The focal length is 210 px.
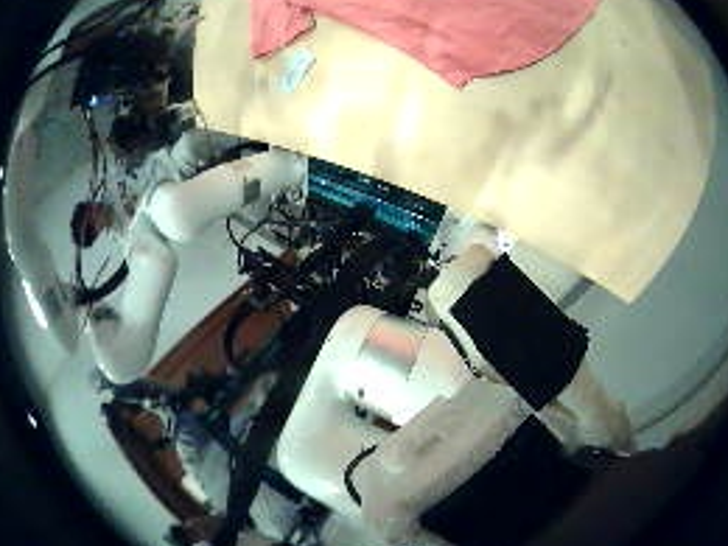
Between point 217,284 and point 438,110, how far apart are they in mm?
1875

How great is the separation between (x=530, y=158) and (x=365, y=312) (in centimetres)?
28.4

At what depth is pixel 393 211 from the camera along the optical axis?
418 mm

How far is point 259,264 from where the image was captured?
289 mm

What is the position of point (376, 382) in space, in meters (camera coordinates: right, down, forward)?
(0.009, 0.088, 0.162)

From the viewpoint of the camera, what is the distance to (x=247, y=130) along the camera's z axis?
0.402 meters

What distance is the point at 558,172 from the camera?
0.619 ft

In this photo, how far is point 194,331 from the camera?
1.236 m

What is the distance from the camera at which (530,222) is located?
252 mm

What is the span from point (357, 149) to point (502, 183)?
0.238 metres

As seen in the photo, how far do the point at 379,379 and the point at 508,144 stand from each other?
30.9 cm

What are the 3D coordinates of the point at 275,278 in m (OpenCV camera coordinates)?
(-0.119, 0.009, 0.276)

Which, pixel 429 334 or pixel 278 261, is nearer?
pixel 429 334

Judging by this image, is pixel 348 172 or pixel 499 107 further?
pixel 348 172

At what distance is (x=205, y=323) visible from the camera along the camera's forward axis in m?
1.313

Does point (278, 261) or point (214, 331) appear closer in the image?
point (278, 261)

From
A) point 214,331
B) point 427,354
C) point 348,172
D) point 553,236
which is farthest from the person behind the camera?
point 214,331

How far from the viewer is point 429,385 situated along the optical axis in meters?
0.143

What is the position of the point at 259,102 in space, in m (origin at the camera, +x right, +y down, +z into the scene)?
(-0.238, -0.359, 0.338)

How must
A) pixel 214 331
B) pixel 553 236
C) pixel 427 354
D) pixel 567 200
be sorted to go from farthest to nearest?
pixel 214 331 > pixel 553 236 > pixel 567 200 > pixel 427 354

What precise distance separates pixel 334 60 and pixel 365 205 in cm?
28.8

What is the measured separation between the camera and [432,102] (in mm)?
217

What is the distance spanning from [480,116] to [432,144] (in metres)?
0.078
